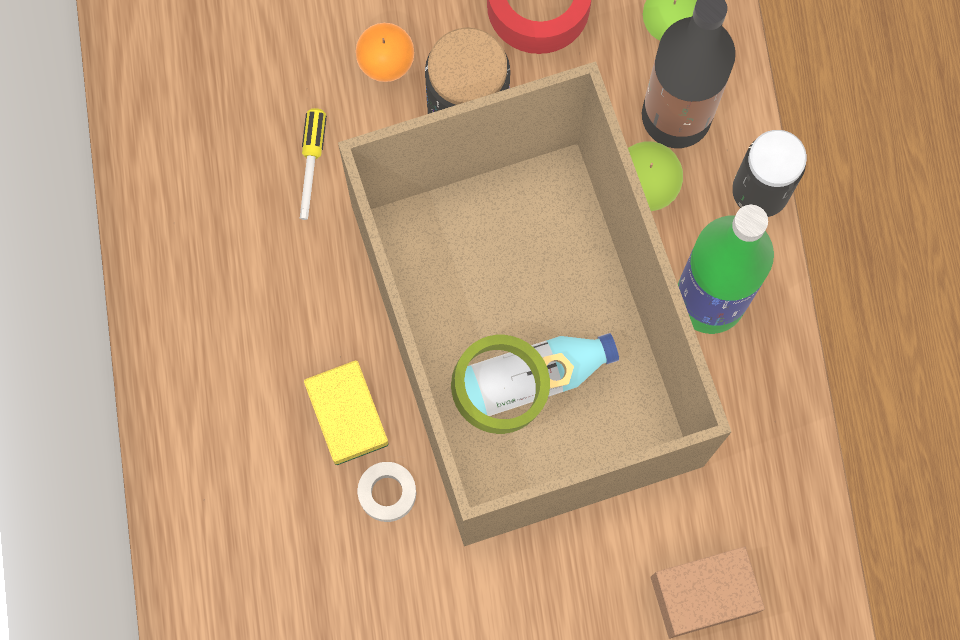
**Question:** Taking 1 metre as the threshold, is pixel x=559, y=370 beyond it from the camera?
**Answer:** Yes

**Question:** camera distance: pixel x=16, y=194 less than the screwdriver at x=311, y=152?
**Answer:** Yes

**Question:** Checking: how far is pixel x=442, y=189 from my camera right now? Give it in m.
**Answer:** Approx. 2.03 metres

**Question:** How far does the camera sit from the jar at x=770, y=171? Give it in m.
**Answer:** Approx. 1.91 metres

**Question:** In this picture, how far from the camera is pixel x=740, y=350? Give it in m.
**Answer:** Approx. 2.00 metres

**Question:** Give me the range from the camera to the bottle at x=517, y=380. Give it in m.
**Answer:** Approx. 1.93 metres

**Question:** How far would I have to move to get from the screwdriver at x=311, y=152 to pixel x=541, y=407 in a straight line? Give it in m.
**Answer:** Approx. 0.38 metres

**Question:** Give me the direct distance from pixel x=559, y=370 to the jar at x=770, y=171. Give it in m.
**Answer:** Approx. 0.29 metres

